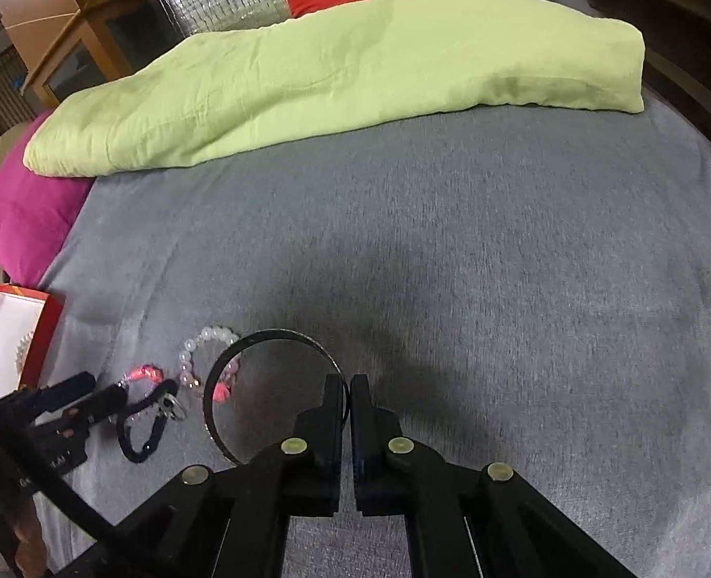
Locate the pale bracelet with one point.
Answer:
[205,349]

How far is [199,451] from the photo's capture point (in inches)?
5.53

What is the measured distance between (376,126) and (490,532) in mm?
295

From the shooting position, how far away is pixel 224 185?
0.277m

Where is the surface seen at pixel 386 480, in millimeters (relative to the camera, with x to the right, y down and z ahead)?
(8, 49, 71)

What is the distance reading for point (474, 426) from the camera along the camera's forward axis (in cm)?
11.9

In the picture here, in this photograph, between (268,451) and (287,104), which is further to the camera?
(287,104)

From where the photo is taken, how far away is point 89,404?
14.0cm

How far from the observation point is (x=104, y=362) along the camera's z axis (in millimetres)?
200

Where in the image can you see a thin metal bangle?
[275,336]

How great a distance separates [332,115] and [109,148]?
291 millimetres

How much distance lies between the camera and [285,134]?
0.288 meters

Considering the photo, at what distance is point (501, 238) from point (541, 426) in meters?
0.103

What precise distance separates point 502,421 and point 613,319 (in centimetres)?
8.3

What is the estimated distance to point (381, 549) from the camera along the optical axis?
98 millimetres

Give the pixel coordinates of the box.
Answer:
(33, 334)

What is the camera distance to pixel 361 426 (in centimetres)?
8.8

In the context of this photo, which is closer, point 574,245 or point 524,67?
point 574,245

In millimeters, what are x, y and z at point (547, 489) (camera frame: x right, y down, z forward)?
(81, 81, 95)

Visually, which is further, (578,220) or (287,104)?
(287,104)
